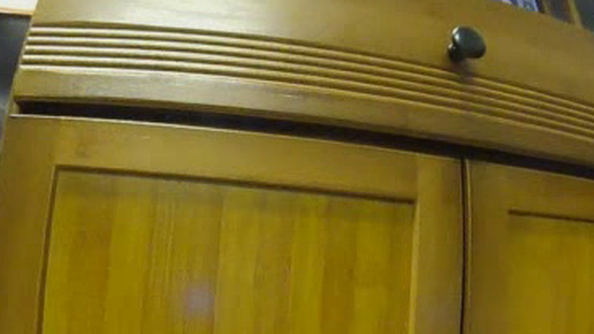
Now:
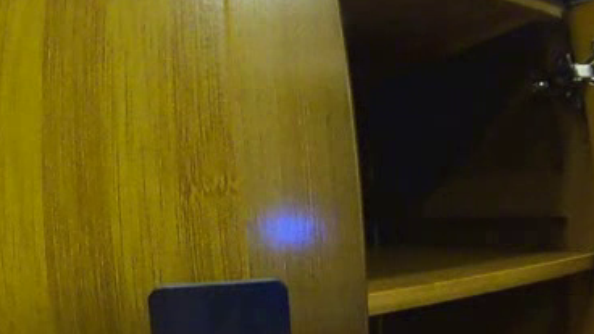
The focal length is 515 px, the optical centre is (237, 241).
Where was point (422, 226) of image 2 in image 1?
out of view
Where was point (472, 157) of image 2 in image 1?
hidden
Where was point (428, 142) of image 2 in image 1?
hidden
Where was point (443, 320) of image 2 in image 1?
out of view
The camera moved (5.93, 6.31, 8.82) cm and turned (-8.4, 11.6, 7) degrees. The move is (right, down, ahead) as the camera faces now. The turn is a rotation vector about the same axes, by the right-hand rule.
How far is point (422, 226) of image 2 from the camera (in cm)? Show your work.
Same point in image 1: out of view, so can't triangulate
Depth by eye ≈ 52.7 cm
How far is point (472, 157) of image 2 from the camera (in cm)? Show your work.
Same point in image 1: hidden, so can't triangulate
Depth by eye ≈ 43.9 cm
